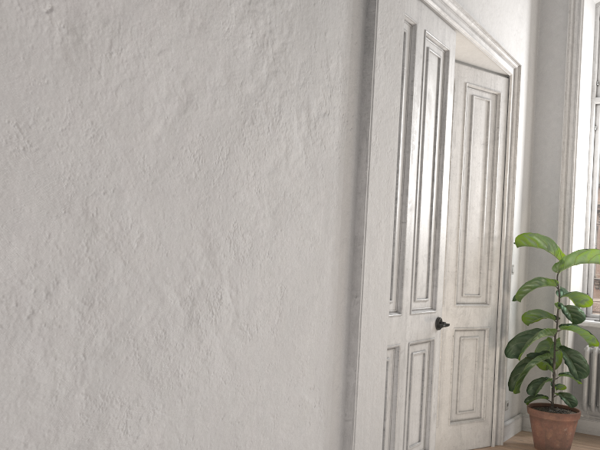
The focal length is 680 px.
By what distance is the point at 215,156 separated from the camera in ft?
7.83

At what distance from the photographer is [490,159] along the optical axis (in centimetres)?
506

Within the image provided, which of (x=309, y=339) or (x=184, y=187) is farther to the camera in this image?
(x=309, y=339)

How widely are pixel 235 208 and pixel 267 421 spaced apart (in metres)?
0.86

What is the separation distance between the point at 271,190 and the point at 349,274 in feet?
2.37

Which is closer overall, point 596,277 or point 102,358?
point 102,358

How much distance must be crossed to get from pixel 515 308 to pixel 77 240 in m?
4.27

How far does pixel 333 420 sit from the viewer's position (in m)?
3.08

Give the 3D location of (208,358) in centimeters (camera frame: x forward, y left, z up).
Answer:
(237, 32, -46)

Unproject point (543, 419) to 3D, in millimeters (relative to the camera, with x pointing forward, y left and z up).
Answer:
(4887, -1798, -1436)

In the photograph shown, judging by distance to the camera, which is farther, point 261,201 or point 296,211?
point 296,211

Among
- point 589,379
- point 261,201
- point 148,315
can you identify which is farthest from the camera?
point 589,379

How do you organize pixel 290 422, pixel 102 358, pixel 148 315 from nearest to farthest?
pixel 102 358
pixel 148 315
pixel 290 422

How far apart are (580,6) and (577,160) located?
1.28 m

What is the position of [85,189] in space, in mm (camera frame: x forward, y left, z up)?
(1938, 598, 98)

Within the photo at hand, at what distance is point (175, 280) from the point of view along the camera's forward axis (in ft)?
7.33

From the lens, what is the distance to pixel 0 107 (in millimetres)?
1728

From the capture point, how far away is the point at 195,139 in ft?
7.56

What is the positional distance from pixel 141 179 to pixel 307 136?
941 millimetres

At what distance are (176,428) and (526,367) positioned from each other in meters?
3.50

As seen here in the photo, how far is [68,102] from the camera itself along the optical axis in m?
1.89

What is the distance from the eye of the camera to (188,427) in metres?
2.30

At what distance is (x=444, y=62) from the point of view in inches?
164
